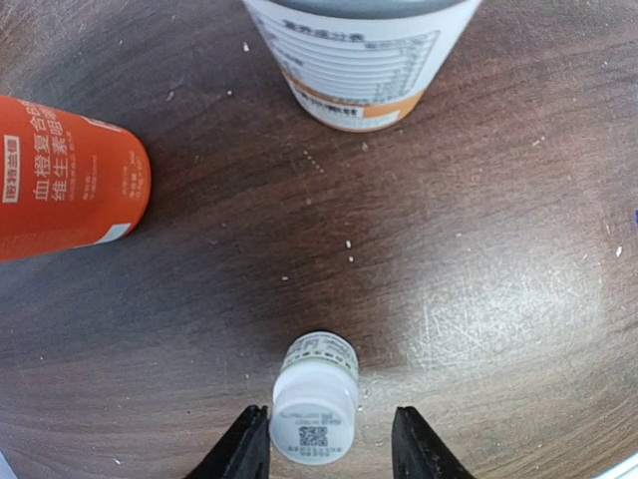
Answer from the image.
[request] What's the z-distance of the small white bottle seen at column 316, row 394 from the camera in inches?
[reply] ~3.5 inches
[request] What's the z-distance of the surface at column 553, row 62 from the camera in inches?
[reply] ~4.4 inches
[request] What's the z-distance of the surface at column 210, row 383 from the camera in inches?
[reply] ~5.6 inches
[request] What's the z-distance of the surface at column 549, row 340 from the camera in inches?
[reply] ~5.1 inches
[request] What's the z-distance of the surface at column 310, row 345 from the camera in inches?
[reply] ~4.7 inches
